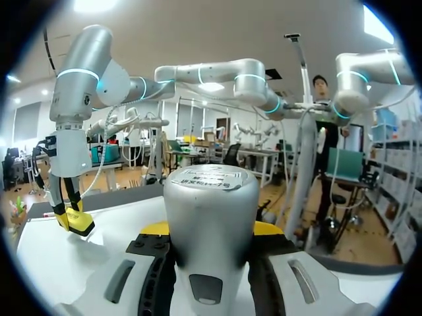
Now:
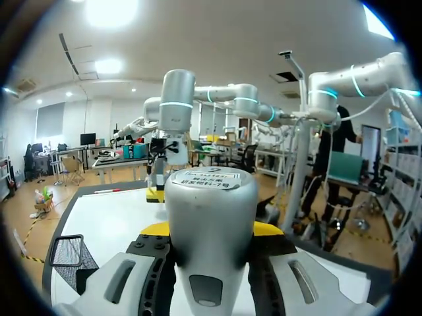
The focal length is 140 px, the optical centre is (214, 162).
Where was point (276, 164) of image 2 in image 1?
[259, 164]
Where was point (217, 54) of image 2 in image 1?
[200, 47]
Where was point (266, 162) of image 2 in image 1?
[247, 163]
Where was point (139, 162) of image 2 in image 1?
[111, 166]
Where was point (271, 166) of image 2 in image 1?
[252, 167]
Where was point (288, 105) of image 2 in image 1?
hidden
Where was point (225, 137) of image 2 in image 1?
[202, 138]
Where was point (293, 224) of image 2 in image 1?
[294, 230]
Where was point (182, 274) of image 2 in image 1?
on the gripper
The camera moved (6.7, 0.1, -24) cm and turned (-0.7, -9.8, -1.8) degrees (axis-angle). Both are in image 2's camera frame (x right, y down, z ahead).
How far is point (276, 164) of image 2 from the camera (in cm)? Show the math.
Same point in image 1: (259, 164)
Lens distortion: too large to triangulate
Depth by eye ~ 349.1 cm
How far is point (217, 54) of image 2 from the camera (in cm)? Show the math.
Same point in image 1: (200, 47)
Lens distortion: too large to triangulate
Depth by eye ~ 209.6 cm
